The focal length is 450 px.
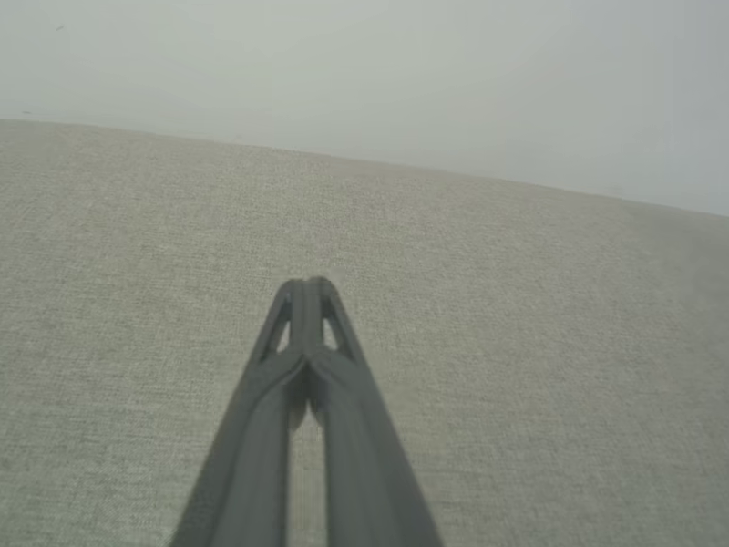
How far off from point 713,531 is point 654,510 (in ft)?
0.089

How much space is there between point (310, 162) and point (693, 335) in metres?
0.321

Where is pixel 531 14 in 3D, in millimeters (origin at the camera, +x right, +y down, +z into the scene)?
(197, -308, 533)

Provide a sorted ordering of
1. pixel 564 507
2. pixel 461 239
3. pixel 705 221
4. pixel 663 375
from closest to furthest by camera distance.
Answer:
pixel 564 507
pixel 663 375
pixel 461 239
pixel 705 221

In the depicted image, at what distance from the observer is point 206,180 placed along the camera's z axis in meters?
0.338

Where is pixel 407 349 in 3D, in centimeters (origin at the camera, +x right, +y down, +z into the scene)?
(2.2, 3.9, 23.6)

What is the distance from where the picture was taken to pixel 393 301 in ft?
0.861

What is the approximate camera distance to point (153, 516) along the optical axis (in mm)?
154

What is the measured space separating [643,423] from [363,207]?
8.74 inches

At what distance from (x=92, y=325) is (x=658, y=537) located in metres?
0.267

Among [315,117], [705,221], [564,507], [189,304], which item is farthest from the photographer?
[315,117]

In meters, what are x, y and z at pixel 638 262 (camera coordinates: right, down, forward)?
(0.212, -0.009, 0.363)

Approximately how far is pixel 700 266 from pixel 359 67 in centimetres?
41.1

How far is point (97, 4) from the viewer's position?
18.60 inches

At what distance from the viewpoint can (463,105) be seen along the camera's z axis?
0.594 meters

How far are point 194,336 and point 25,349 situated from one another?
0.074 m

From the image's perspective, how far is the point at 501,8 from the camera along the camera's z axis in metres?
0.525

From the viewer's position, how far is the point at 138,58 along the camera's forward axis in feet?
1.685

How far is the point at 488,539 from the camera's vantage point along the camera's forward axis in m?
0.178

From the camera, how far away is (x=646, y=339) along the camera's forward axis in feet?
0.937

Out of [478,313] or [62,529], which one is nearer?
[62,529]

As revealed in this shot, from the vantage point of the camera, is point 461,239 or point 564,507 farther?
point 461,239

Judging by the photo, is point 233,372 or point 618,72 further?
point 618,72
